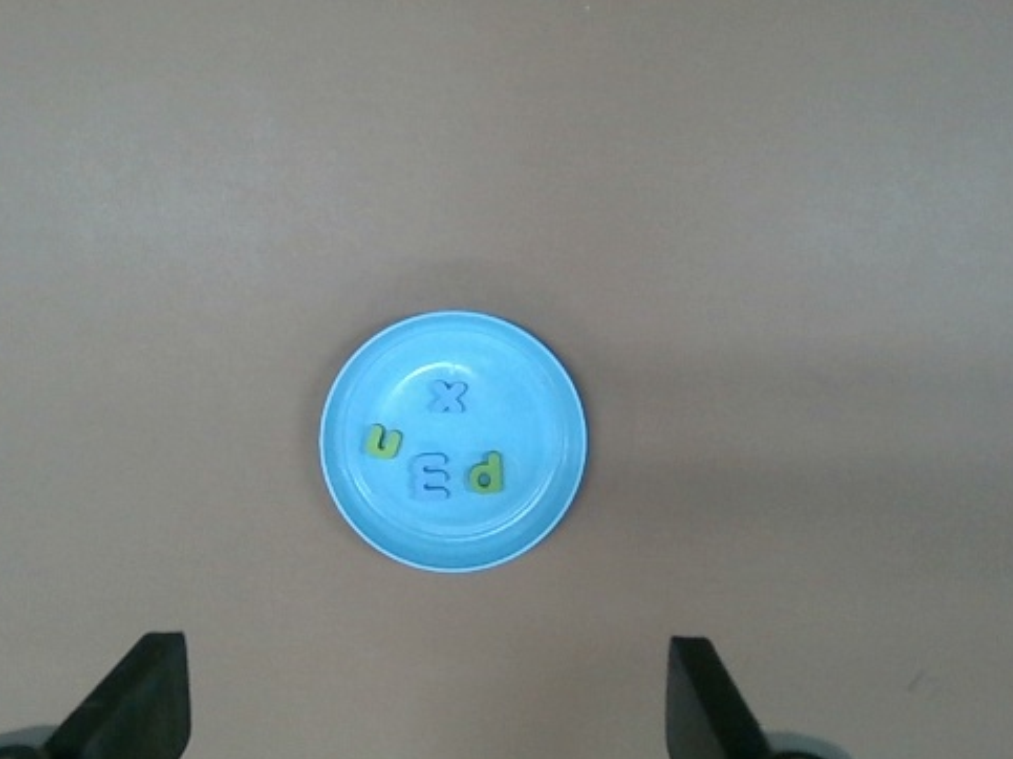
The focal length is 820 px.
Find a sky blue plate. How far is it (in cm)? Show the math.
Location: (546, 504)
Endpoints: (319, 441), (588, 441)
Span in pixels = 588 - 319 = 269 px
Real span ≈ 20.2 cm
Depth = focal length × real span / span in pixels = 820 × 20.2 / 269 = 61.6 cm
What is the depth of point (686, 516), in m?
0.646
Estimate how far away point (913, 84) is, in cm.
61.0
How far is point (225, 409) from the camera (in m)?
0.628
